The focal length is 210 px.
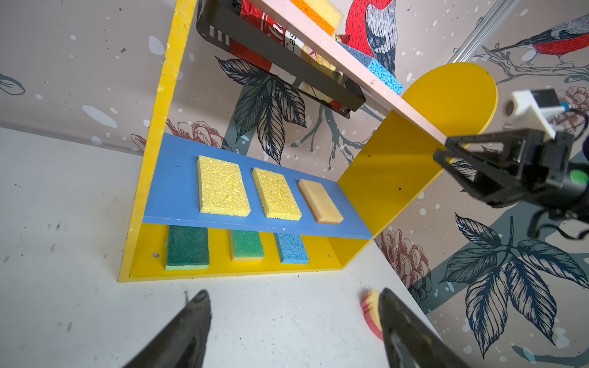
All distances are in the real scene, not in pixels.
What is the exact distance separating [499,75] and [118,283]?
1.074m

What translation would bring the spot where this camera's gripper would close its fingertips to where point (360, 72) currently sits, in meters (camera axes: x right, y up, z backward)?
(0.076, 0.164, -0.139)

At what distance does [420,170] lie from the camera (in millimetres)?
468

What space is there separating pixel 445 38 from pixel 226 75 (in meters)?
0.726

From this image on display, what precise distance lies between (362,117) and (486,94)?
41.3 cm

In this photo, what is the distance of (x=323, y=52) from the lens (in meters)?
0.226

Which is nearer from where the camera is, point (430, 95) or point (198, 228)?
point (198, 228)

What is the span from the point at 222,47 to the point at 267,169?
24.5 centimetres

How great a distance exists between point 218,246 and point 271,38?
389mm

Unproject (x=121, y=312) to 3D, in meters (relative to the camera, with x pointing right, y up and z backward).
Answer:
(-0.243, -0.176, -0.293)

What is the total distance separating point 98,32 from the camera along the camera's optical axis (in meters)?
0.402

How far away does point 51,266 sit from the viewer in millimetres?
290

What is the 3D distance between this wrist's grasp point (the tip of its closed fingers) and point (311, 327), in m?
0.408

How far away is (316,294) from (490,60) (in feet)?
2.869

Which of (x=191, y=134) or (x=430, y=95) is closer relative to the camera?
(x=430, y=95)

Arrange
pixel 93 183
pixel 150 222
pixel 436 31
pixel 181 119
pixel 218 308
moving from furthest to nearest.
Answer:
pixel 436 31, pixel 181 119, pixel 93 183, pixel 218 308, pixel 150 222

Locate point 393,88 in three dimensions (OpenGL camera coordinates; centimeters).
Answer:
(13.7, 11.7, -28.4)

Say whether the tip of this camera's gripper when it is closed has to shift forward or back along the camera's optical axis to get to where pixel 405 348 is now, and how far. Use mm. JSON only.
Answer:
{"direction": "back", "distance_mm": 21}

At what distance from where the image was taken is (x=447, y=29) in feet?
2.203

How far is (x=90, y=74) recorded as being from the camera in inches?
17.03

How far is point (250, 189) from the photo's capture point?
1.335 feet

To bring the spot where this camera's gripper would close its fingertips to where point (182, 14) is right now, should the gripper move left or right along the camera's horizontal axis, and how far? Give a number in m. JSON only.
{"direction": "left", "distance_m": 0.084}

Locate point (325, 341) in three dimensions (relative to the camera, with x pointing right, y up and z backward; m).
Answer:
(0.066, -0.307, -0.419)

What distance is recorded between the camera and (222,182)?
356 mm

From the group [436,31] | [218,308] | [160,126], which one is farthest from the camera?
[436,31]

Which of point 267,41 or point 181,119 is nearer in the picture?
point 267,41

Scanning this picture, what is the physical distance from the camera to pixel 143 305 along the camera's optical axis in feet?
1.022
